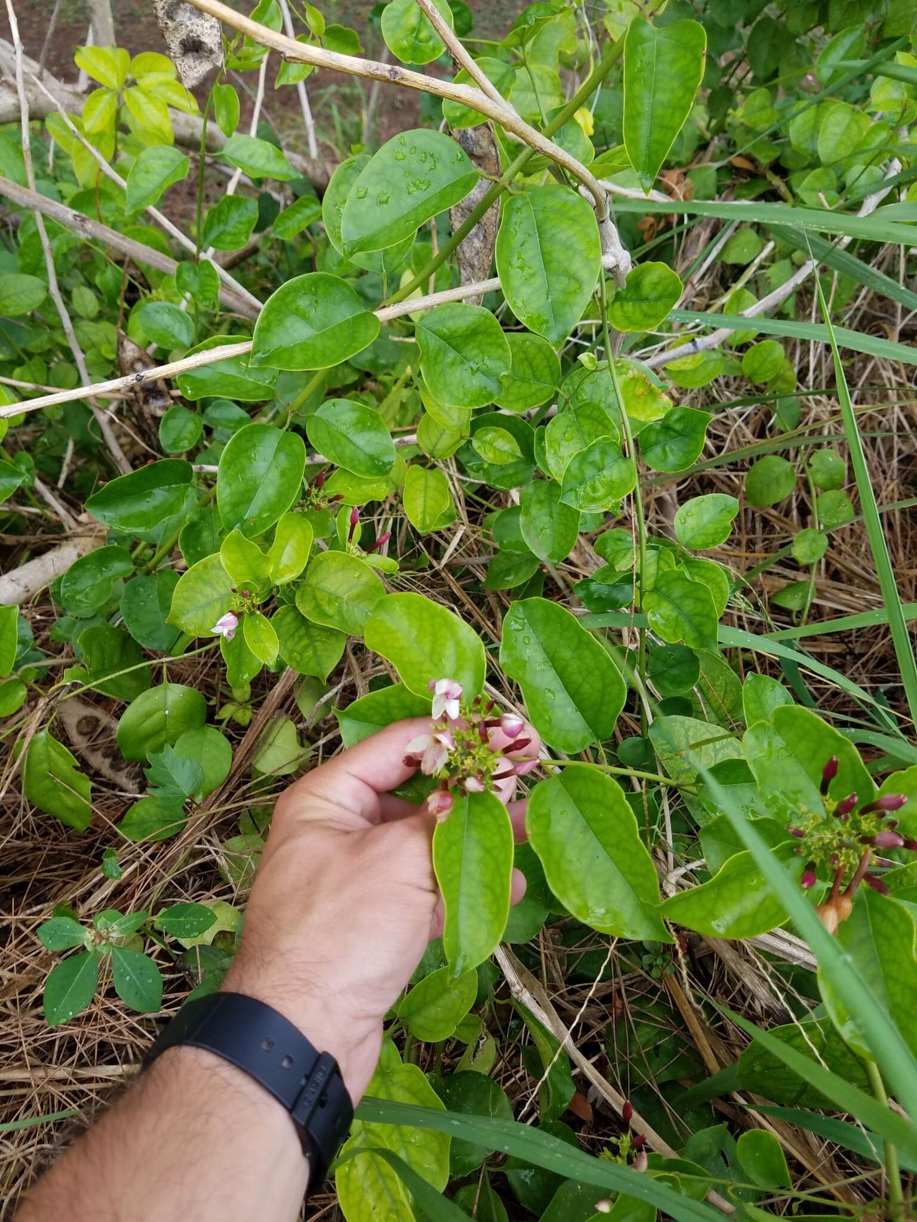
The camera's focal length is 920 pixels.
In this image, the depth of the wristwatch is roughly 30.7 cm.
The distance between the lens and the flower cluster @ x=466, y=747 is 29.6 cm.
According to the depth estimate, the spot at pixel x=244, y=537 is 34.5 cm from the camera.
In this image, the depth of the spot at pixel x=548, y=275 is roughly 30.5 cm.
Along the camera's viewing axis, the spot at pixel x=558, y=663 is 32.1 cm out.
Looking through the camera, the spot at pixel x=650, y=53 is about 28.9 cm away.
